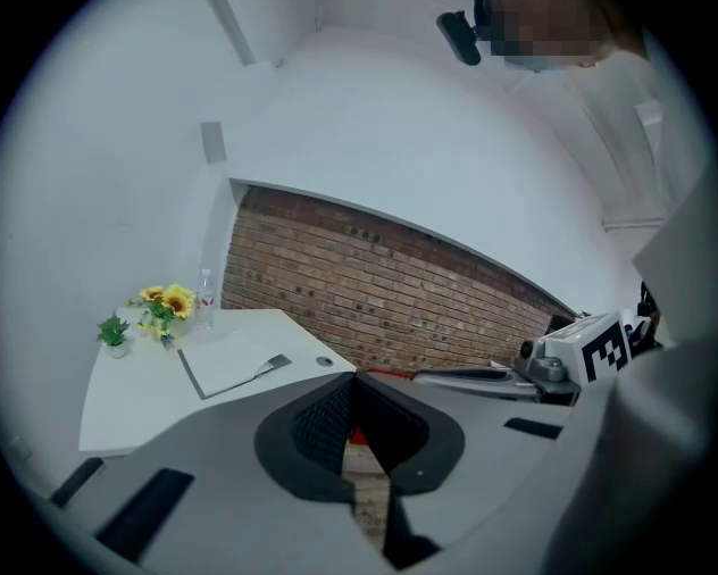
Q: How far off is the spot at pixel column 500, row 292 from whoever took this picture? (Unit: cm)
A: 108.4
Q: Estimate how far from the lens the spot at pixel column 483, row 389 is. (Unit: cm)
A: 9.8
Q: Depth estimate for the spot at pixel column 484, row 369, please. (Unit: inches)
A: 5.5
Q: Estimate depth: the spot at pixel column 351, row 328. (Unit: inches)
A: 40.0
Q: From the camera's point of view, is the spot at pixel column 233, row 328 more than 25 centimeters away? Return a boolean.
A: True
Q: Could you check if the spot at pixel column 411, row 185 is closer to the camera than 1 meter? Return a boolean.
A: True
